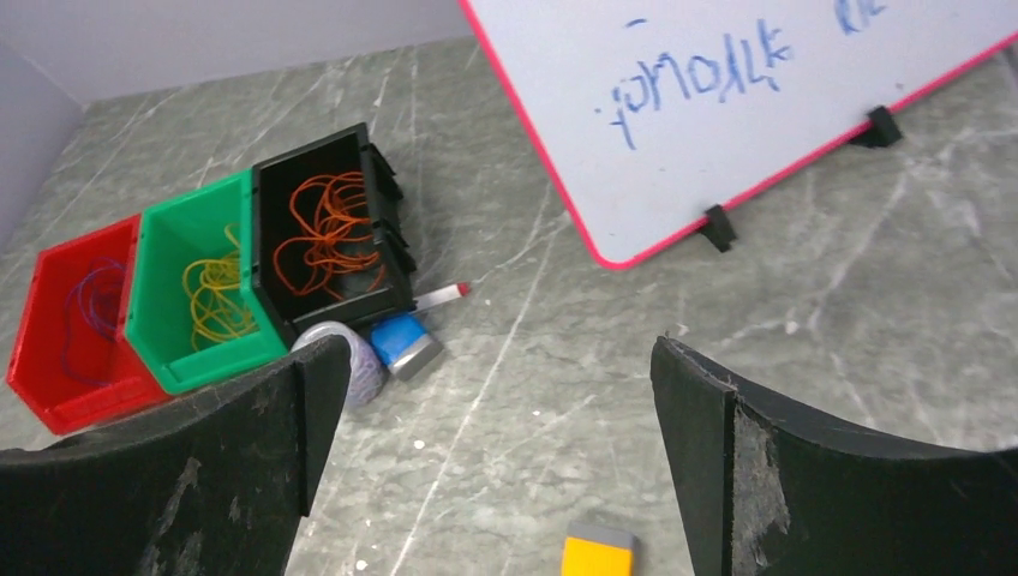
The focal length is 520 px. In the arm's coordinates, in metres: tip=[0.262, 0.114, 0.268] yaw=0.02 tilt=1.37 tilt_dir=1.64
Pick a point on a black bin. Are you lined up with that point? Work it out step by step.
Black bin: pixel (319, 279)
Where the gripper would land if lowered straight down: (598, 478)
Error right in the picture ≈ -0.257 m
Error up in the picture ≈ 0.192 m
Picture right, in the arm's axes = (cos(yaw), sin(yaw)) = (cos(0.02), sin(0.02)) = (1.000, 0.020)
Picture up, in the arm's axes = (-sin(yaw), cos(yaw)) = (-0.020, 1.000)
Move = error right × picture right + error up × picture up = -0.257 × (1.000, 0.020) + 0.192 × (-0.020, 1.000) = (-0.261, 0.187) m
Goal = tip + move = (0.262, 0.114) + (-0.261, 0.187) = (0.001, 0.301) m
Distance to move = √((-0.261)² + 0.187²) = 0.321 m
Lined up (within 0.02 m)? 0.321 ≥ 0.02, so no
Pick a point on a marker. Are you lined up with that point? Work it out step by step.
Marker: pixel (454, 291)
Where the gripper would land if lowered straight down: (598, 478)
Error right in the picture ≈ -0.114 m
Error up in the picture ≈ 0.159 m
Picture right, in the arm's axes = (cos(yaw), sin(yaw)) = (cos(0.02), sin(0.02)) = (1.000, 0.020)
Picture up, in the arm's axes = (-sin(yaw), cos(yaw)) = (-0.020, 1.000)
Move = error right × picture right + error up × picture up = -0.114 × (1.000, 0.020) + 0.159 × (-0.020, 1.000) = (-0.117, 0.157) m
Goal = tip + move = (0.262, 0.114) + (-0.117, 0.157) = (0.145, 0.271) m
Distance to move = √((-0.117)² + 0.157²) = 0.196 m
Lined up (within 0.02 m)? 0.196 ≥ 0.02, so no
